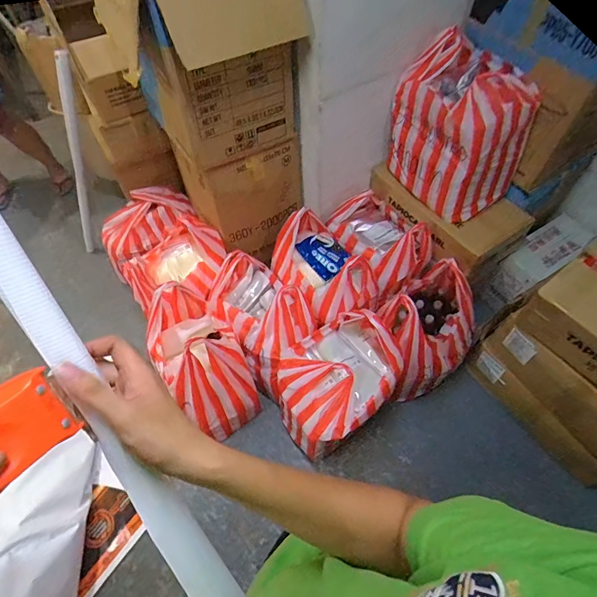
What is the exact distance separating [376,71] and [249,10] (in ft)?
1.39

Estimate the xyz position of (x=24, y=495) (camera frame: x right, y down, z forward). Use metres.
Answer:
(-0.879, 0.634, 1.228)

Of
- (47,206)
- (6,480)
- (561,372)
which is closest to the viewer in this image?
(6,480)

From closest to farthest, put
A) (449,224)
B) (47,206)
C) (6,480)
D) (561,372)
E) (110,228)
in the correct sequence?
(6,480) < (561,372) < (449,224) < (110,228) < (47,206)

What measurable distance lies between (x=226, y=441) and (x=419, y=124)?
1312 mm

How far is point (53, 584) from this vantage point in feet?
3.85

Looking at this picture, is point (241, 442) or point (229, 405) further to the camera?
point (241, 442)

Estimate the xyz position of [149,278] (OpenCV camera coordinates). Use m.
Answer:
(-0.554, -0.074, 1.418)

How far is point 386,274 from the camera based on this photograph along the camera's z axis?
56.74 inches

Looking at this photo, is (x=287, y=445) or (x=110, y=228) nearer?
(x=287, y=445)

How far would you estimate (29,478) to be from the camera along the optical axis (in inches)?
49.33

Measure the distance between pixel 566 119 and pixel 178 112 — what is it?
3.584 feet

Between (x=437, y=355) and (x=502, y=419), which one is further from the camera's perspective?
(x=502, y=419)

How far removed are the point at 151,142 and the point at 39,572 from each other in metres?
1.55

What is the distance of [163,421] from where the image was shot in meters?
0.31

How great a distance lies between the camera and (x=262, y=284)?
1500 millimetres

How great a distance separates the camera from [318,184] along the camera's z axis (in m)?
1.44

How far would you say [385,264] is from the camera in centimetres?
143.0

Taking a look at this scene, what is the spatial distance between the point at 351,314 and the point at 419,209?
0.52 m

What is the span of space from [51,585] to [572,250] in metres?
2.25

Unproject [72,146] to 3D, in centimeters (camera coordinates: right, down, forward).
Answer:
(-96.2, -64.5, 162.4)

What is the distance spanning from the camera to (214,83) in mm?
1099

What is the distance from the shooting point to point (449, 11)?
1.13 metres
